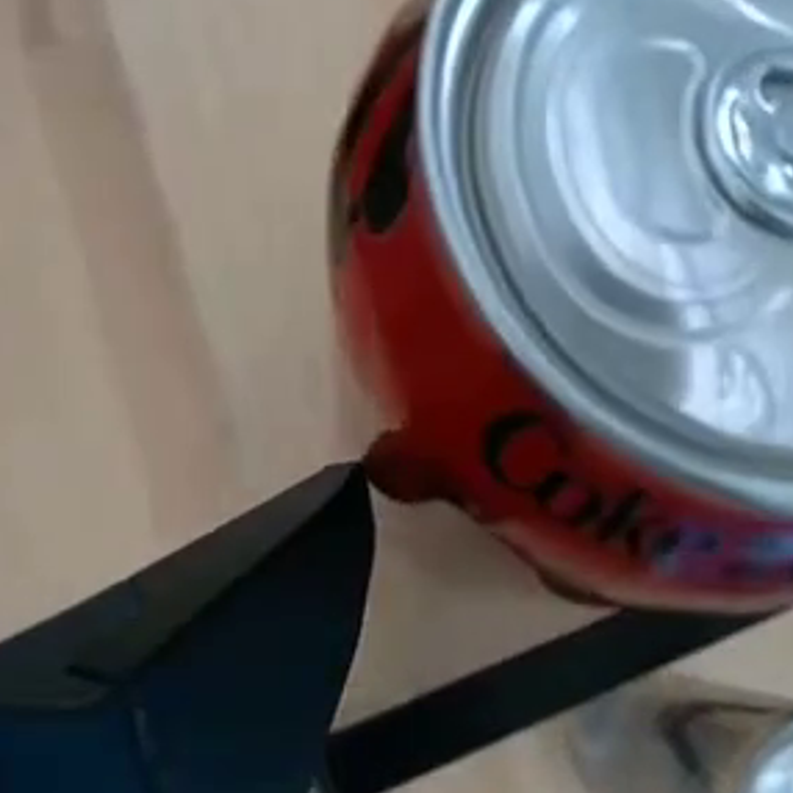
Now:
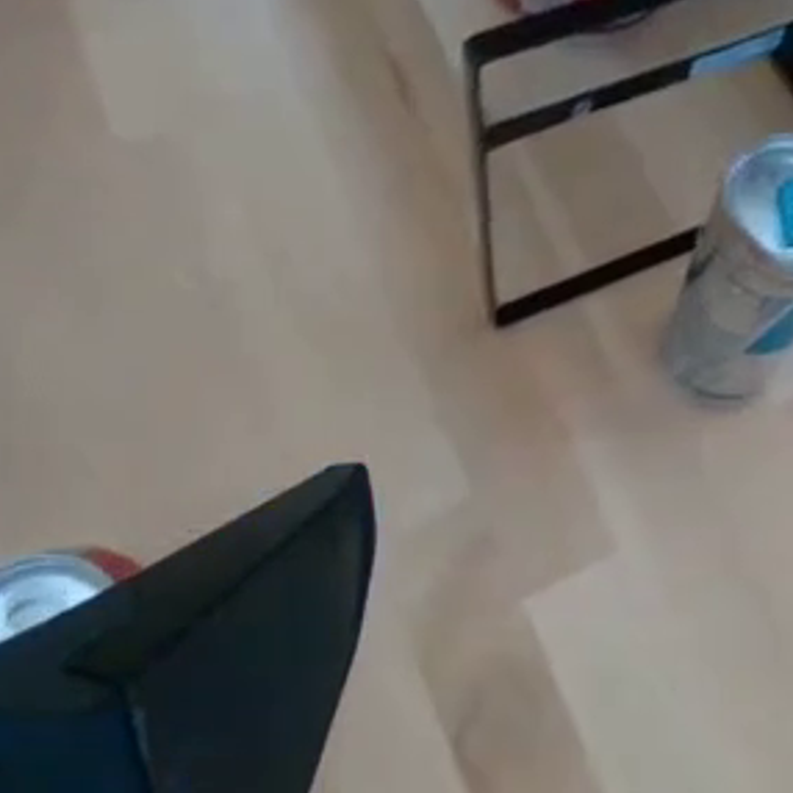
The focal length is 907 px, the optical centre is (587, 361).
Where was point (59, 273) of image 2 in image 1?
out of view
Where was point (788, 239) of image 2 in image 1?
out of view
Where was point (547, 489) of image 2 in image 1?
out of view
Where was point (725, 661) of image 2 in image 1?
out of view
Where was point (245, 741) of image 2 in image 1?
on the gripper
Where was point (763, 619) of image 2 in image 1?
out of view
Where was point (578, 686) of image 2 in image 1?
out of view
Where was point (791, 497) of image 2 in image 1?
out of view
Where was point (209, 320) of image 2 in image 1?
out of view
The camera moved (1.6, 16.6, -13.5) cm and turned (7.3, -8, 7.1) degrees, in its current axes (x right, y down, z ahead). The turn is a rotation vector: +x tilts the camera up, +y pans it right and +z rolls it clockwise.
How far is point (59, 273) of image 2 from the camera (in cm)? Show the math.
In image 1: out of view, so can't triangulate
Depth by eye ≈ 41.8 cm
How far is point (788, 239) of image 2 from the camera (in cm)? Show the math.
In image 1: out of view, so can't triangulate
Depth by eye ≈ 30.1 cm
